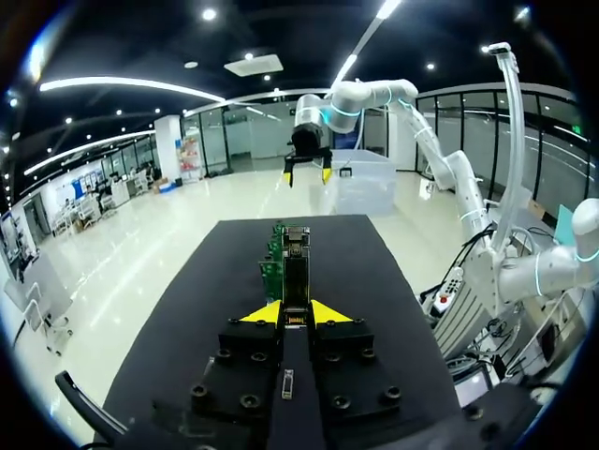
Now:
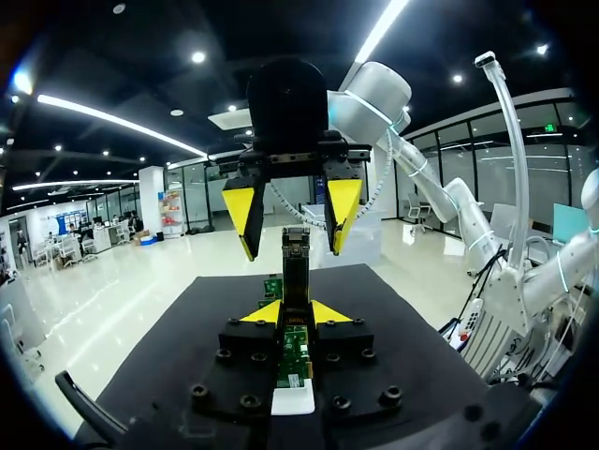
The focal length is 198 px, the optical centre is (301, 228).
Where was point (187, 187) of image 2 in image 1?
[205, 131]
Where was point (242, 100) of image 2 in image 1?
[260, 48]
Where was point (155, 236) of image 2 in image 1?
[174, 183]
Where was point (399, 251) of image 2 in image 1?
[412, 205]
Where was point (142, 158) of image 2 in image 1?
[157, 110]
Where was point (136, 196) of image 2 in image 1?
[152, 146]
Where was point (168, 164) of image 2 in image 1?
[185, 112]
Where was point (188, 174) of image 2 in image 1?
[205, 119]
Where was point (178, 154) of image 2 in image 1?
[194, 101]
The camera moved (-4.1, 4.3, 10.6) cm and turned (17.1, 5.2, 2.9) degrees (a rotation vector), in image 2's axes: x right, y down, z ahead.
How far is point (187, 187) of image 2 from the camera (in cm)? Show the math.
Same point in image 1: (205, 131)
Lens distortion: too large to triangulate
Depth: about 529.5 cm
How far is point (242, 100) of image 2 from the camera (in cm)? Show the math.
Same point in image 1: (260, 48)
Lens distortion: too large to triangulate
Depth: about 278.6 cm
